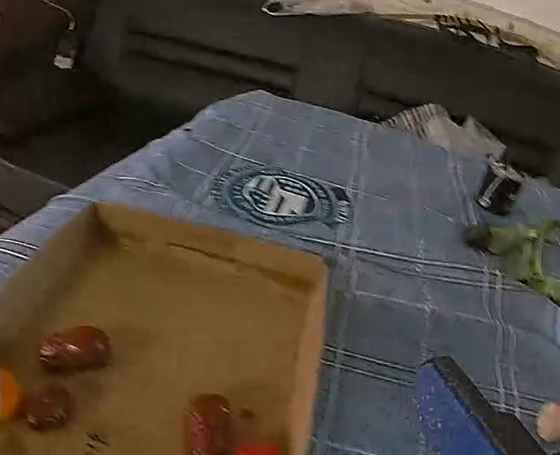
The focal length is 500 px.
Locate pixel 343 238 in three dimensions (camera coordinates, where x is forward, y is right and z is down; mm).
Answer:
(492, 63, 11)

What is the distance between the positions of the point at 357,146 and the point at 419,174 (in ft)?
0.337

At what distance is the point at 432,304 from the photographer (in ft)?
1.384

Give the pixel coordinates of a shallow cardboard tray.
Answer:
[294,381]

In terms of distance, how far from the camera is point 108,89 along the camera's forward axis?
153.3 centimetres

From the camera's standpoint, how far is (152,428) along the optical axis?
0.880ft

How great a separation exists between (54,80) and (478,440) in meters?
1.613

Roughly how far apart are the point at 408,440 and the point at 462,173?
1.642ft

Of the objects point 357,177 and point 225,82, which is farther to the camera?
point 225,82

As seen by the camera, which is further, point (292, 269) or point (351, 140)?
point (351, 140)

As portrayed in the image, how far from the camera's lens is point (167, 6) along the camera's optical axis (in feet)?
4.909

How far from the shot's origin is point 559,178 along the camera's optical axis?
128.8 cm

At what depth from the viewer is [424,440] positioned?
30.8 cm

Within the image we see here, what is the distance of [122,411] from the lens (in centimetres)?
27.3

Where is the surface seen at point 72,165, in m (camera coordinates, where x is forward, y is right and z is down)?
(1.207, -0.538, -0.161)

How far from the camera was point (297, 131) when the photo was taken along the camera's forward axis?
70.7 centimetres

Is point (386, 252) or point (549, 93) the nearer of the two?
point (386, 252)

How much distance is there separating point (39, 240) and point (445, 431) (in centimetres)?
37.4
